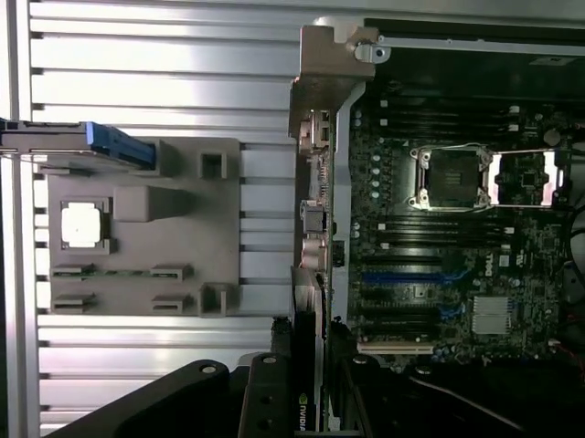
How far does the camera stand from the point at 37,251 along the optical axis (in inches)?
16.45

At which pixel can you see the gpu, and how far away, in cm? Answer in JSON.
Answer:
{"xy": [305, 352], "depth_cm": 13.3}

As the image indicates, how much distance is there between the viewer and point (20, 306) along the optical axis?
1.378ft

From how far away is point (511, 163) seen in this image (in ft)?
1.353

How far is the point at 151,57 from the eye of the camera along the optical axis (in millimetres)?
412

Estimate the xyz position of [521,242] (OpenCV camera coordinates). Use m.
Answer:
(0.270, 0.022, 0.419)

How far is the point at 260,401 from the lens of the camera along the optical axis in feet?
0.271

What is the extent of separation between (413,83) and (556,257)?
0.270 meters

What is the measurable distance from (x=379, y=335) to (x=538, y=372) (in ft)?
0.616

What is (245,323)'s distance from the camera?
17.09 inches

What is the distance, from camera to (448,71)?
0.319m

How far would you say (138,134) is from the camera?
0.416 m

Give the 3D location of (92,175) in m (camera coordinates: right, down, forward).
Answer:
(-0.227, -0.054, 0.407)

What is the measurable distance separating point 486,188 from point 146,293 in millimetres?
410

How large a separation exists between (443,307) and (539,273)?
123 millimetres

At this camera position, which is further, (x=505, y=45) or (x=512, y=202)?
(x=512, y=202)

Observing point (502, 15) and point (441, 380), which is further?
point (502, 15)
